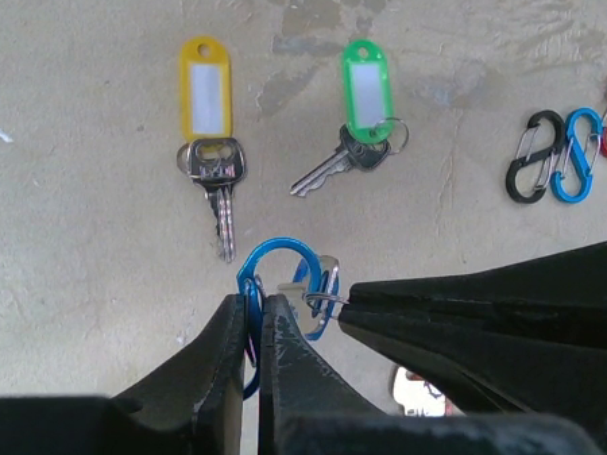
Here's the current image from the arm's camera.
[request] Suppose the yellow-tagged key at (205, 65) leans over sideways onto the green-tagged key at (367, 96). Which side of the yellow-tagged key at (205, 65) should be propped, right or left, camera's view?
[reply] right
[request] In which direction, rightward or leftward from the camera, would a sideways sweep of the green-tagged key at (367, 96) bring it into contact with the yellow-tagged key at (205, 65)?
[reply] leftward
